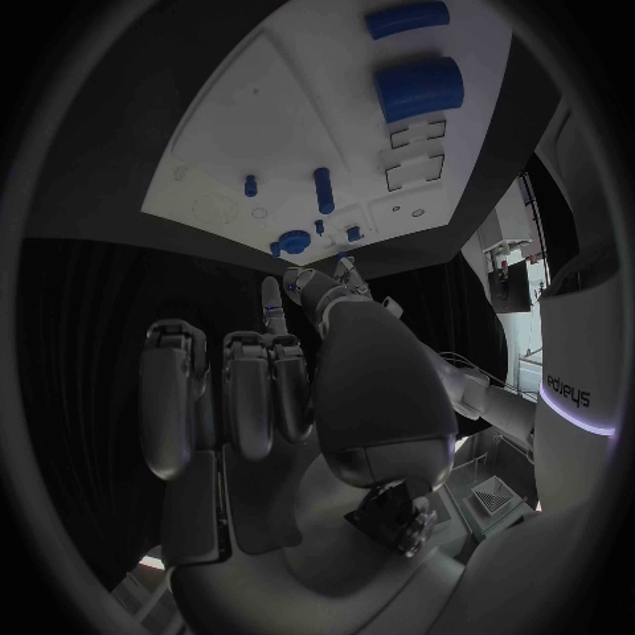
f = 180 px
Need to know the nearer one: the spot at <287, 168> or the spot at <345, 218>.
Answer:
spot at <287, 168>
what's the real distance the spot at <232, 225> to the spot at <192, 187>
Give it in centimeters. No need to be exact. Digits only.
Answer:
10
Given the spot at <232, 225> and the spot at <361, 257>, return the one closer to the camera.
Answer:
spot at <232, 225>
Of the two, the spot at <423, 208> and the spot at <192, 187>, which one is farther back?
Answer:
spot at <423, 208>
For this image, determine the depth of the spot at <334, 159>. Give it in centimeters. No need to be exact. Digits only.
Answer:
15
